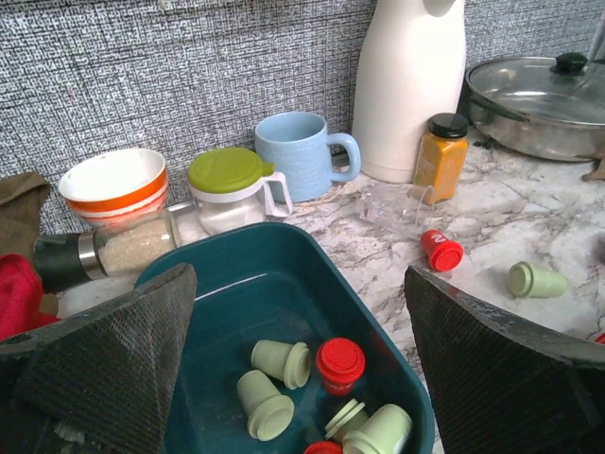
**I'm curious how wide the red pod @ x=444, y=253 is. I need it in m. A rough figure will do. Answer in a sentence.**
To fit around the red pod @ x=444, y=253, the fingers should spread 0.04 metres.

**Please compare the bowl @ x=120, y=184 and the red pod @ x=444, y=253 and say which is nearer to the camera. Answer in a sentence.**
Comparing the bowl @ x=120, y=184 and the red pod @ x=444, y=253, the smaller distance from the camera belongs to the red pod.

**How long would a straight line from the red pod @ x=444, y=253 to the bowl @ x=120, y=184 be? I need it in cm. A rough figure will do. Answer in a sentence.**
The direct distance between the red pod @ x=444, y=253 and the bowl @ x=120, y=184 works out to 39 centimetres.

